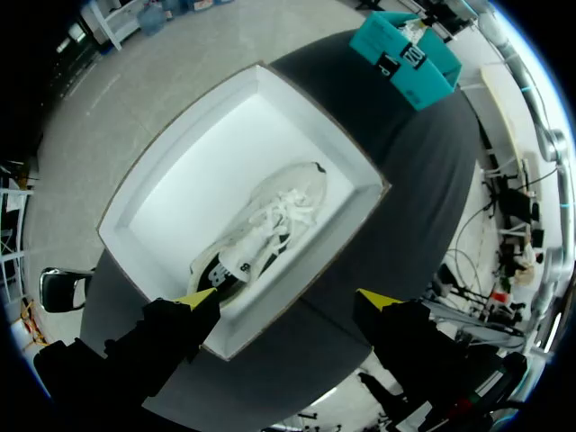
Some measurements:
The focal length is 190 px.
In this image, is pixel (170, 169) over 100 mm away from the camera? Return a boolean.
True
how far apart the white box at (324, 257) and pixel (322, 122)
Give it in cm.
~20.5 cm
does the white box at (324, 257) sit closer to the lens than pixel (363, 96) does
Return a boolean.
True
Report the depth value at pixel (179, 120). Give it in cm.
~20.9 cm
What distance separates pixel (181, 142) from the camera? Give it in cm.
~26.2 cm
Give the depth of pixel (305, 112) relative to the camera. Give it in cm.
~27.1 cm
